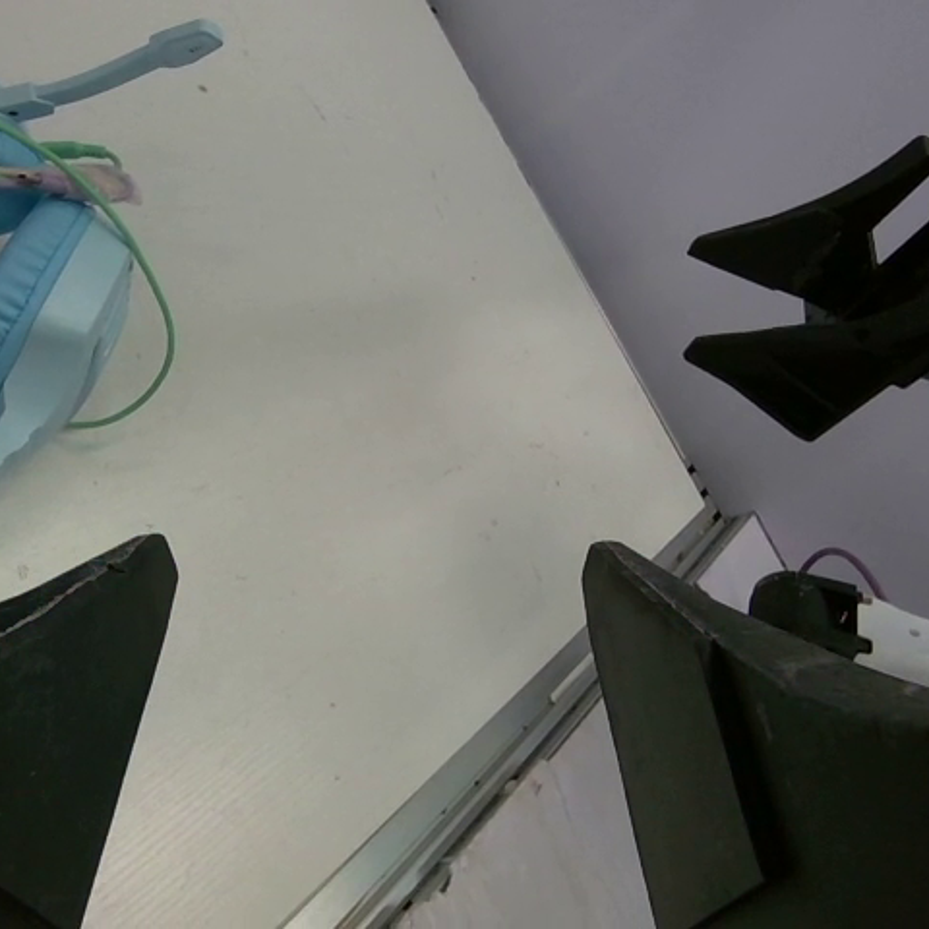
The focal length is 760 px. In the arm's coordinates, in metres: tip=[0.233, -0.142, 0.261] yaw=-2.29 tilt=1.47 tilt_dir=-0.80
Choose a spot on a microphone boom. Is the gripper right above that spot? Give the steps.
Microphone boom: pixel (107, 68)
Going straight down, the gripper lands at: (14, 755)
Gap right in the image ≈ -0.067 m, after correcting for the viewing angle (in raw pixels, the point is right of the landing spot)
Gap up in the image ≈ 0.239 m
Image right, in the arm's axes = (cos(yaw), sin(yaw)) = (cos(-2.29), sin(-2.29)) = (-0.659, -0.752)
Image up, in the arm's axes = (-sin(yaw), cos(yaw)) = (0.752, -0.659)
Move = gap right × image right + gap up × image up = -0.067 × (-0.659, -0.752) + 0.239 × (0.752, -0.659) = (0.224, -0.107) m
Goal = tip + move = (0.233, -0.142) + (0.224, -0.107) = (0.457, -0.249) m
Length of the move = √(0.224² + (-0.107)²) = 0.248 m
Lined up (within 0.02 m)? 0.248 ≥ 0.02, so no
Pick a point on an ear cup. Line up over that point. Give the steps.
Ear cup: pixel (14, 333)
Going straight down, the gripper lands at: (14, 755)
Gap right in the image ≈ -0.061 m
Gap up in the image ≈ 0.132 m
Image right, in the arm's axes = (cos(yaw), sin(yaw)) = (cos(-2.29), sin(-2.29)) = (-0.659, -0.752)
Image up, in the arm's axes = (-sin(yaw), cos(yaw)) = (0.752, -0.659)
Move = gap right × image right + gap up × image up = -0.061 × (-0.659, -0.752) + 0.132 × (0.752, -0.659) = (0.139, -0.041) m
Goal = tip + move = (0.233, -0.142) + (0.139, -0.041) = (0.372, -0.183) m
Length of the move = √(0.139² + (-0.041)²) = 0.145 m
Lined up already (within 0.02 m)? 0.145 ≥ 0.02, so no
